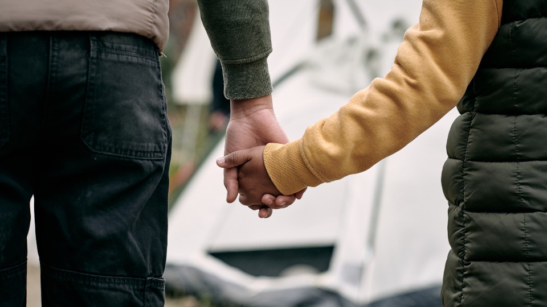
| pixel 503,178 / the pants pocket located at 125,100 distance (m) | 0.49 |
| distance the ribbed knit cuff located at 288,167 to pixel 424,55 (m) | 0.27 |
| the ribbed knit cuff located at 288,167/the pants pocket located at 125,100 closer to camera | pants pocket |
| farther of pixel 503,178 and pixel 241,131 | pixel 241,131 |
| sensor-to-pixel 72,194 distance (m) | 1.14 |
